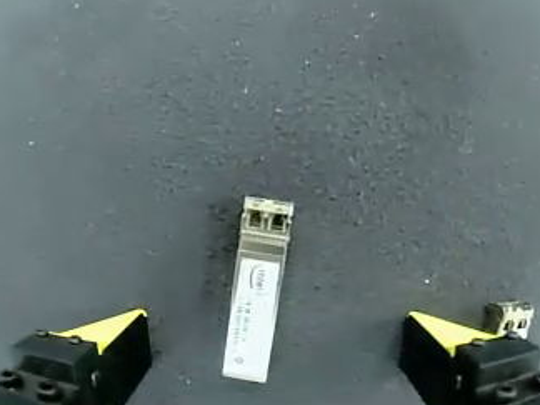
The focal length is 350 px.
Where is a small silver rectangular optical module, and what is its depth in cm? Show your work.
Location: (255, 317)
Endpoints: (232, 287), (279, 293)
Apparent span = √((279 - 232)² + (293 - 287)²) = 47 px
Real span ≈ 1.4 cm
Depth = focal length × real span / apparent span = 350 × 1.4 / 47 = 10.4 cm
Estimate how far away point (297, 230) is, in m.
0.105
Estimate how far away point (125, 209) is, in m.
0.108
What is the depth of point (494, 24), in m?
0.108
